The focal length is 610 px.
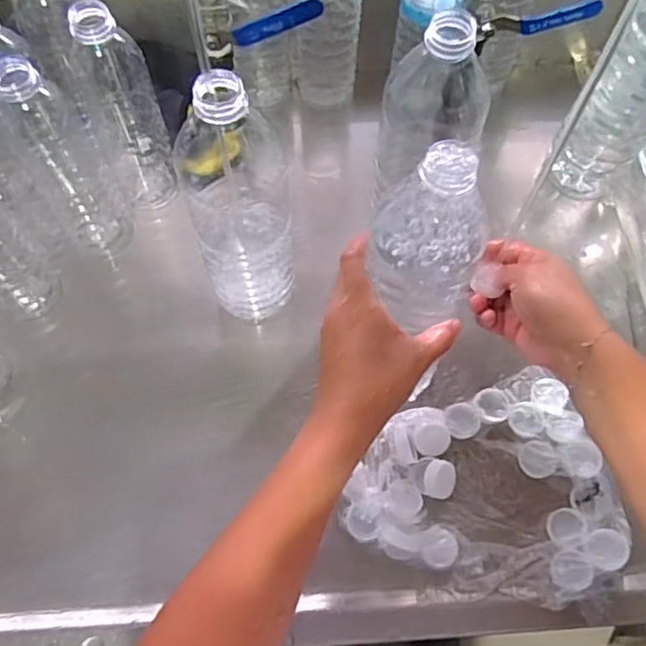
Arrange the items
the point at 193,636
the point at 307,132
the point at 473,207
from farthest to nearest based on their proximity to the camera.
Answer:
the point at 307,132
the point at 473,207
the point at 193,636

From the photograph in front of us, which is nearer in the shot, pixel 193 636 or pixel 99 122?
pixel 193 636

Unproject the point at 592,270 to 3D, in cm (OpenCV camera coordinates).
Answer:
(27.0, -5.2, 60.7)

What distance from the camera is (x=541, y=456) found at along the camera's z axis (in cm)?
51.4

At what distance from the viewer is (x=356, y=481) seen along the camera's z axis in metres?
0.505

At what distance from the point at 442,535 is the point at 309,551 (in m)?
0.155

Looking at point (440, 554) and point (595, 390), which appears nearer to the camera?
point (595, 390)

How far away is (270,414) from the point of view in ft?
1.816

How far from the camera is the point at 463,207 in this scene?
0.365m

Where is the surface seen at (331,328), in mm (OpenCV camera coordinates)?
(6, 4, 416)

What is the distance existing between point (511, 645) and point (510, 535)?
935 mm

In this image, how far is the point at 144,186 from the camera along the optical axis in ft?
2.052

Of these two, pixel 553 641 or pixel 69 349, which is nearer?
pixel 69 349

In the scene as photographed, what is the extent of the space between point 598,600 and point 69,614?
1.374ft

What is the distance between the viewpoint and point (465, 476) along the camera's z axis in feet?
1.706

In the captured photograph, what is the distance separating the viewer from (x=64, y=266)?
2.133 ft

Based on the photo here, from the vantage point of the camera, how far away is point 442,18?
40.3 centimetres

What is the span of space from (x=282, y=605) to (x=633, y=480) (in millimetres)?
236

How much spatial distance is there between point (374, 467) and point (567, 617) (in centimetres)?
19.1

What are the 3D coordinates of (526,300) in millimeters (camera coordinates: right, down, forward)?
(143, -15, 426)

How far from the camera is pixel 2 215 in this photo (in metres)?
0.531

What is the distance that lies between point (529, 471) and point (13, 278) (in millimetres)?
488

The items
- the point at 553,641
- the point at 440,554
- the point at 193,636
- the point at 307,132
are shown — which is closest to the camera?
the point at 193,636
